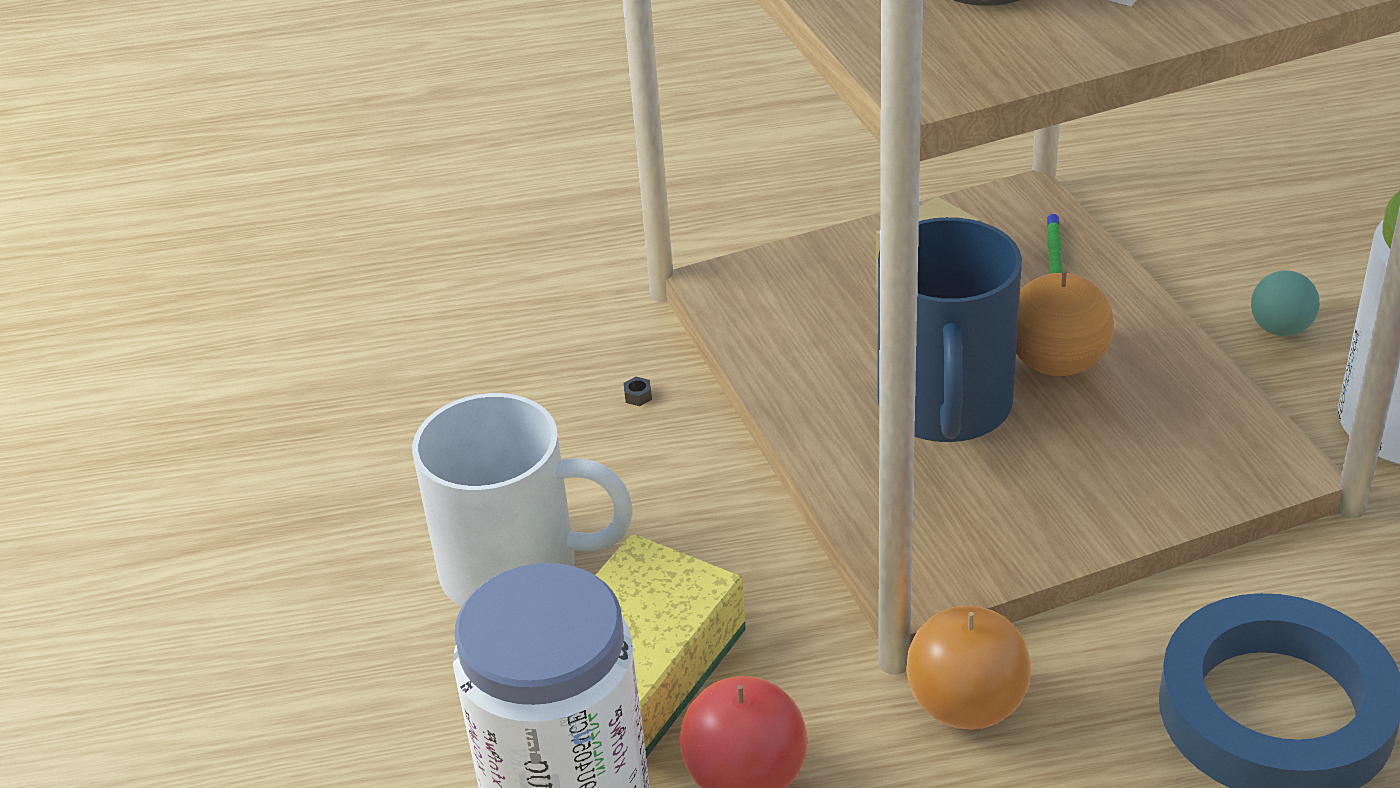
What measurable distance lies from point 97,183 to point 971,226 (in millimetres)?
657

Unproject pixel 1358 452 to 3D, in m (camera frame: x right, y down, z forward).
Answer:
(0.348, 0.031, 1.012)

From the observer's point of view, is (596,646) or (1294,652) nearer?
(596,646)

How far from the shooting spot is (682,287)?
1.206 metres

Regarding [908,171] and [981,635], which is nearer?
[908,171]

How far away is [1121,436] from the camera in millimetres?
1076

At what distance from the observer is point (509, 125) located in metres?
1.396

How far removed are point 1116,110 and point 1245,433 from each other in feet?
1.209

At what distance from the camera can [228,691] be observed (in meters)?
0.992

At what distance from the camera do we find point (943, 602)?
0.987m

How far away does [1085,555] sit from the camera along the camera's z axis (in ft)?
3.304

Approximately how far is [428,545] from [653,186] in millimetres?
264

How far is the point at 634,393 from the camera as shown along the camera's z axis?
1.143m

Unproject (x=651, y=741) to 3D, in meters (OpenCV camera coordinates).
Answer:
(-0.024, 0.171, 0.943)

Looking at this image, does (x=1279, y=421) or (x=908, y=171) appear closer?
(x=908, y=171)

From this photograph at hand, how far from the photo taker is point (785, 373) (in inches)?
44.69

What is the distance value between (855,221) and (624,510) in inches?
13.09
